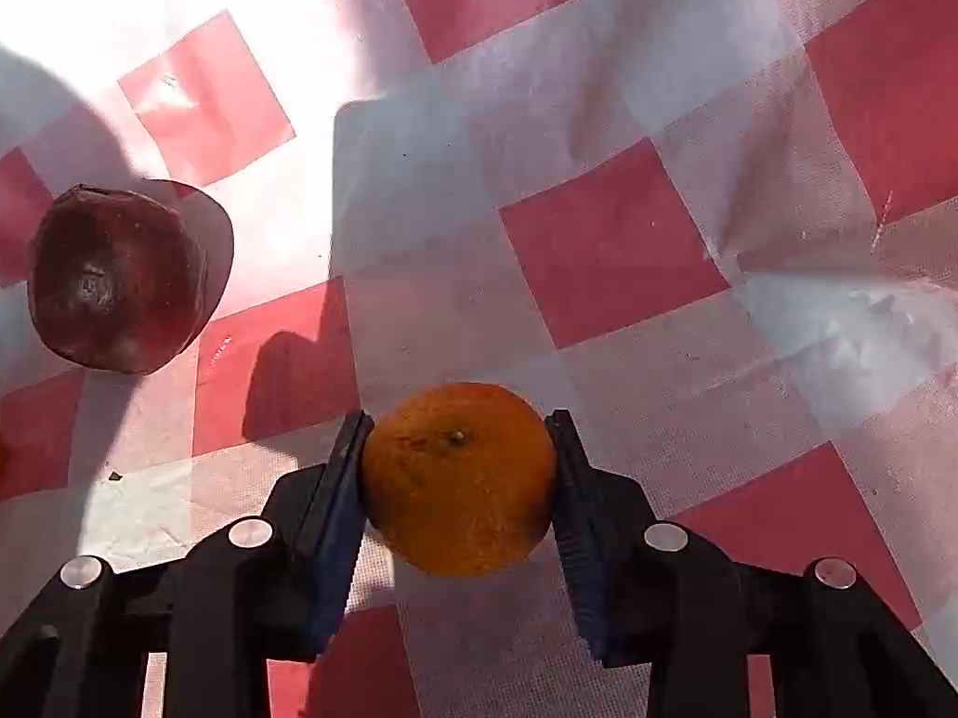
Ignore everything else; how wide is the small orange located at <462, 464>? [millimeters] Just about 35mm.
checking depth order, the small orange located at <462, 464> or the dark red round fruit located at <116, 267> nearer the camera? The closer one is the small orange.
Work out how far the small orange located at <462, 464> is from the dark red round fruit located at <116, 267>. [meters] About 0.122m.
